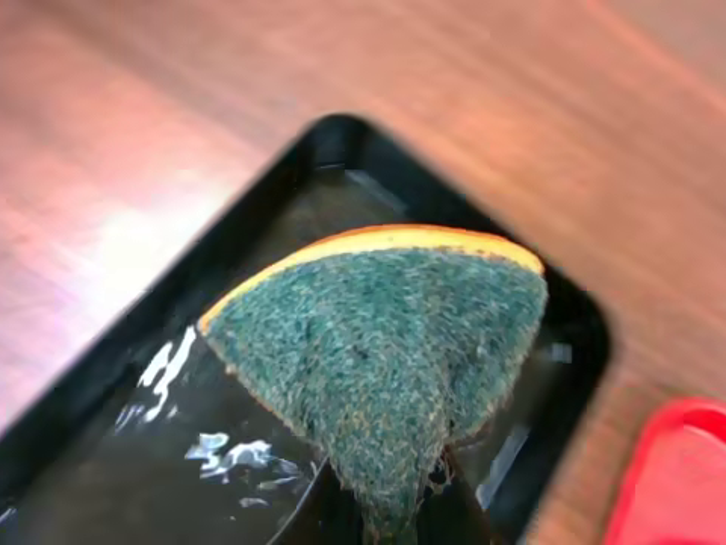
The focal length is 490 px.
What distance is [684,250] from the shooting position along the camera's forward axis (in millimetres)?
307

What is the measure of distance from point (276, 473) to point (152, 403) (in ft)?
0.21

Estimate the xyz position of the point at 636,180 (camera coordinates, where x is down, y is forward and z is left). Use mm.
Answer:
(-61, 316, -183)

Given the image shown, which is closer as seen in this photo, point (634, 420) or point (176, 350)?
point (176, 350)

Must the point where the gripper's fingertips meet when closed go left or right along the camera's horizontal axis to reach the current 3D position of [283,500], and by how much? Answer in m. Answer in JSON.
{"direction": "left", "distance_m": 0.040}

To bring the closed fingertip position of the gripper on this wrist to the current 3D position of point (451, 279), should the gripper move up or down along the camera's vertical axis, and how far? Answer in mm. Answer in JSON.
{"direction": "up", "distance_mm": 33}

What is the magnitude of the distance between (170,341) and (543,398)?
7.36 inches

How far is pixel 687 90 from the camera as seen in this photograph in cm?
35.1

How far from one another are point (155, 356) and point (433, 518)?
19.6cm

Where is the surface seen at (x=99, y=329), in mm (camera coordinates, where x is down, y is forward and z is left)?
(26, 231, 120)

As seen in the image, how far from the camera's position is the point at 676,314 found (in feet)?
0.95

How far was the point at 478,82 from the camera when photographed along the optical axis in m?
0.32

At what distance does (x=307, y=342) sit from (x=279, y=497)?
162 millimetres

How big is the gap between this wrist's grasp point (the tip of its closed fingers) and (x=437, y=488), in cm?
2.9

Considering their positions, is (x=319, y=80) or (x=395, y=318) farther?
(x=319, y=80)

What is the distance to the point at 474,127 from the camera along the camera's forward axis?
11.99 inches

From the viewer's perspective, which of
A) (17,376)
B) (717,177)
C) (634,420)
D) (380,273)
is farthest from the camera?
(717,177)

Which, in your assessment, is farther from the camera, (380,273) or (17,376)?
(17,376)

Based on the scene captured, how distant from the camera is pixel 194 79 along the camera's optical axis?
27.8 cm

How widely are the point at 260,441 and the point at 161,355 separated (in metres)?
0.06

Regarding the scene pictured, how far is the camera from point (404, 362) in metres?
0.08

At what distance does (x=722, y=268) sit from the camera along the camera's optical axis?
1.011 ft

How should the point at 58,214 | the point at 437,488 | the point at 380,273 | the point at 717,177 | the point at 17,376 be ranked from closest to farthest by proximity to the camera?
the point at 437,488, the point at 380,273, the point at 17,376, the point at 58,214, the point at 717,177

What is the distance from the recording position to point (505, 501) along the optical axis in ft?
0.73

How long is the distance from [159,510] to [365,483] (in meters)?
0.17

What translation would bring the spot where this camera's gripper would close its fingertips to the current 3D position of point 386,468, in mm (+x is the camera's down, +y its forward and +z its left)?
(-3, -18, 2)

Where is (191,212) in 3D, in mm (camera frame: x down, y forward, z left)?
(-30, 255, 87)
